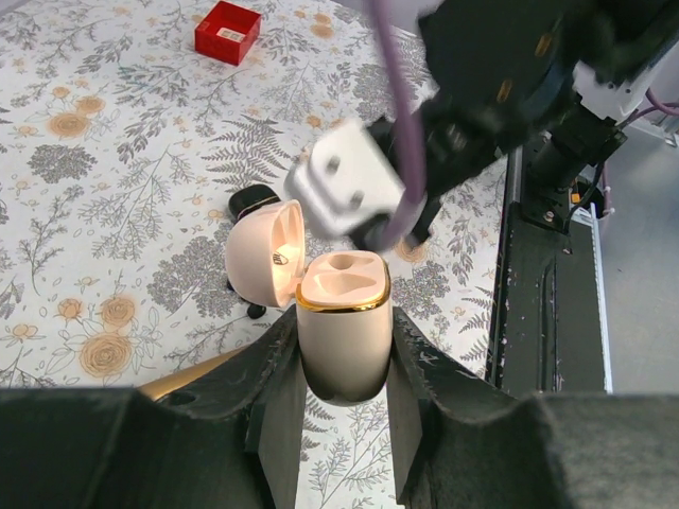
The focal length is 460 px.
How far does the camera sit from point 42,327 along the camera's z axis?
388 mm

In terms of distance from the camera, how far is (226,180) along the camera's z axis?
52.8 cm

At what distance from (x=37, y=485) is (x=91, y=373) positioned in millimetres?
400

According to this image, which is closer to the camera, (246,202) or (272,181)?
(246,202)

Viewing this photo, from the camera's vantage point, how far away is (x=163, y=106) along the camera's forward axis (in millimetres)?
574

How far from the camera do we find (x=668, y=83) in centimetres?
76.9

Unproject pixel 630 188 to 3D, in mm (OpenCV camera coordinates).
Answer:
(460, -105, 701)

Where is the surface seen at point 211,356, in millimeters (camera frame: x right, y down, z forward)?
(-113, 91, 406)

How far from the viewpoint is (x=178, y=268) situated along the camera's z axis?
1.474ft

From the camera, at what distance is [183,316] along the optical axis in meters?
0.42

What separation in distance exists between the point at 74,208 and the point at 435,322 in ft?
1.26

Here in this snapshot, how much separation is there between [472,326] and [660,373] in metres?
0.23

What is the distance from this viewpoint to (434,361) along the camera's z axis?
9.5 cm

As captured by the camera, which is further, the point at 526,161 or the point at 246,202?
the point at 526,161

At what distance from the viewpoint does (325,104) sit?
65.0 cm

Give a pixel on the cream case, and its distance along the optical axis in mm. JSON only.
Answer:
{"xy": [342, 339], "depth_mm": 99}

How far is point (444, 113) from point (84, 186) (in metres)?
0.39

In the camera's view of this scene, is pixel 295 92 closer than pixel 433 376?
No
